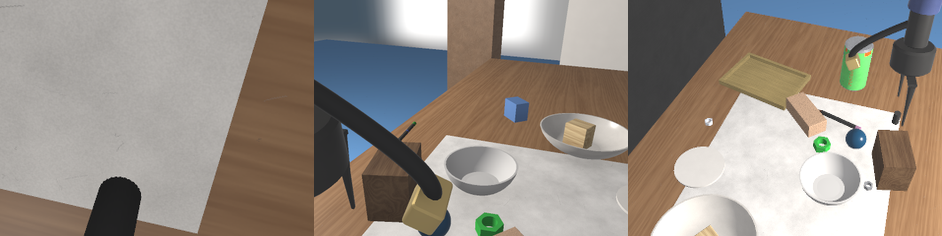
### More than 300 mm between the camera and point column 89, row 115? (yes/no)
No.

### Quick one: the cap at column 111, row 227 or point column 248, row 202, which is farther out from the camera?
Point column 248, row 202.

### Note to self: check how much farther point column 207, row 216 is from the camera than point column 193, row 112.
Roughly 23 mm.

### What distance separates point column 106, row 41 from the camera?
Roughly 139 mm.

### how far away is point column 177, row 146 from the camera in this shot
Roughly 156 mm.

